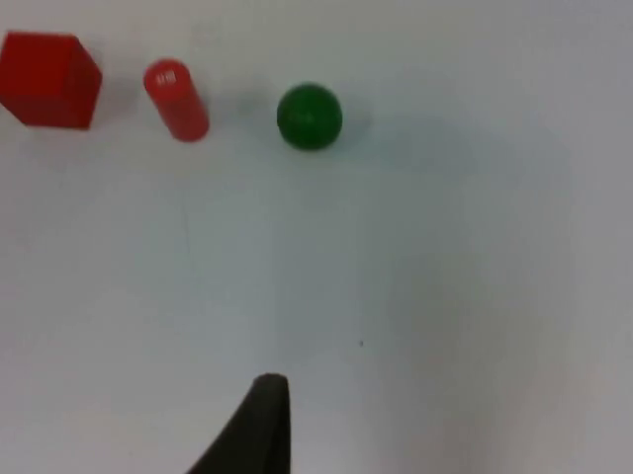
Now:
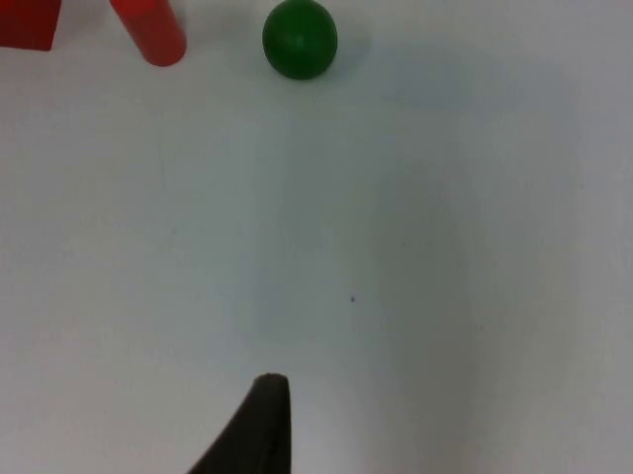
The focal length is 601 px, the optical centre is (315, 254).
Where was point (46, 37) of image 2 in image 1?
[85, 118]
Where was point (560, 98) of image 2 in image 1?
[544, 163]
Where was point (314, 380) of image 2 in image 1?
[325, 424]
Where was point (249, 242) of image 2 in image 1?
[265, 296]
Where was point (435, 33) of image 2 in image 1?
[430, 108]
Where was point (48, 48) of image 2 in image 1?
[87, 128]
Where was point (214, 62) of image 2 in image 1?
[233, 137]
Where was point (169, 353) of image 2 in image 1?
[191, 399]
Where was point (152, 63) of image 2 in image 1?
[179, 139]
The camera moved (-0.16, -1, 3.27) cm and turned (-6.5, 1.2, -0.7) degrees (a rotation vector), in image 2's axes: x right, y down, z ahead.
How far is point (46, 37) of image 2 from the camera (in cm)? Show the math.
Match in image 1: (85, 118)
Lens distortion: small
Corrected for the turn = (85, 118) rotated by (6.5, -1.2, 0.7) degrees = (65, 40)
Disparity in x = 65 - 46 = 19 px
Pixels from centre = 65 - 315 = -250 px
Depth = (focal length * move right - pixels from centre * move ahead) / disparity = (601 * (-0.16) - (-250) * 3.27) / 19 = (-96.16 - (-817.5)) / 19 = 721.34 / 19 = 38.0 cm
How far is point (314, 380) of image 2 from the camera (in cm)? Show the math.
Match in image 1: (325, 424)
Lens distortion: small
Corrected for the turn = (325, 424) rotated by (6.5, -1.2, 0.7) degrees = (311, 352)
Disparity in y = 352 - 380 = -28 px
Pixels from centre = 352 - 254 = 98 px
Depth = (focal length * move down - pixels from centre * move ahead) / disparity = (601 * (-1) - 98 * 3.27) / (-28) = (-601 - 320.46) / (-28) = -921.46 / (-28) = 32.9 cm
